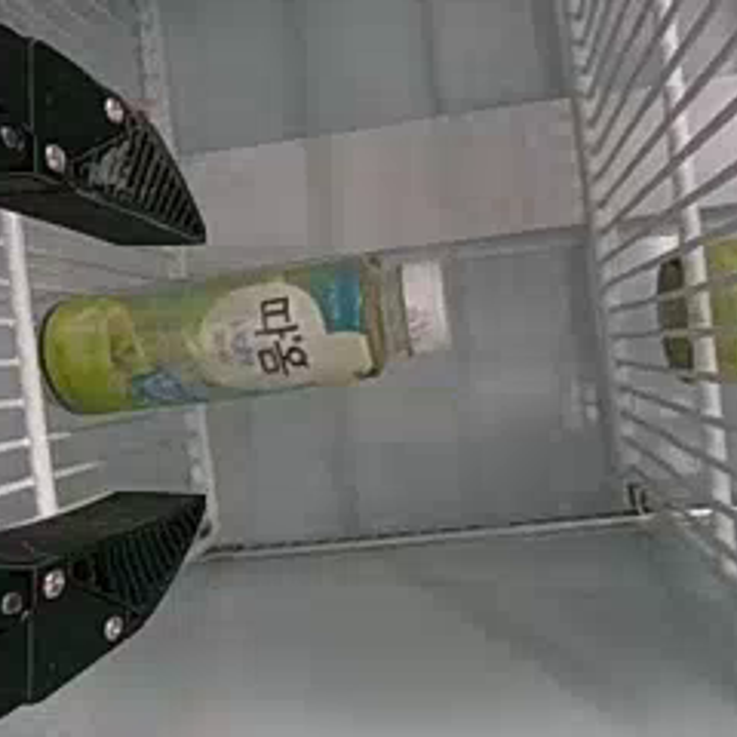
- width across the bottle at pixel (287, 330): 0.054 m
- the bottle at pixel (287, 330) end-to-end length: 0.176 m
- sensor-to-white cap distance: 0.284 m
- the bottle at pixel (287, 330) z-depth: 0.279 m
